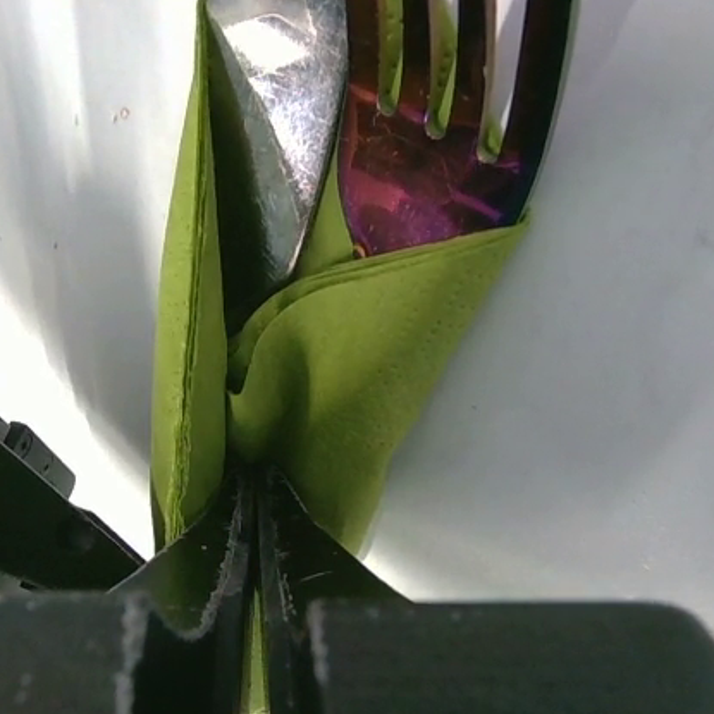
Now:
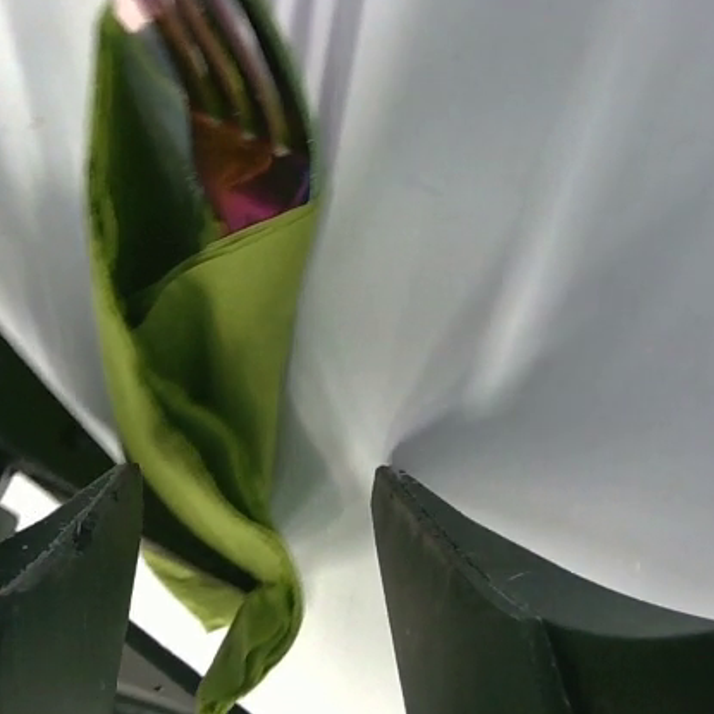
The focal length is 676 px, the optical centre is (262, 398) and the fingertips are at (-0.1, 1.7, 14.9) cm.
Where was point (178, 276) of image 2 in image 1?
[282, 303]
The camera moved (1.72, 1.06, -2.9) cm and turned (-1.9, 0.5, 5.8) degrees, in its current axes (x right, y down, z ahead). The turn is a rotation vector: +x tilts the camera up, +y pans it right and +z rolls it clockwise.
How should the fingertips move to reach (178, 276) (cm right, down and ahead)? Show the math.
In image 1: (282, 303)
Lens distortion: small
With the camera's turn undone = (282, 303) rotated by (1.9, -0.5, -5.8) degrees = (265, 279)
Parallax in x = 265 - 178 = 87 px
Pixels from centre = 265 - 262 = 3 px
Depth = (focal length × move right - pixels from centre × move ahead) / parallax = (676 × 1.72 - 3 × (-2.9)) / 87 = (1162.72 - (-8.7)) / 87 = 1171.42 / 87 = 13.5 cm
Right of the camera = (x - centre x) × depth / focal length = (178 - 262) × 13.5 / 676 = -1.7 cm
Down from the camera = (y - centre y) × depth / focal length = (276 - 398) × 13.5 / 676 = -2.4 cm
From the fingertips = (right, down, depth) - fingertips = (-1.7, -2.4, 13.5) - (-0.1, 1.7, 14.9) = (-1.6, -4.1, -1.4) cm
If I closed now, would that point be between the fingertips? no
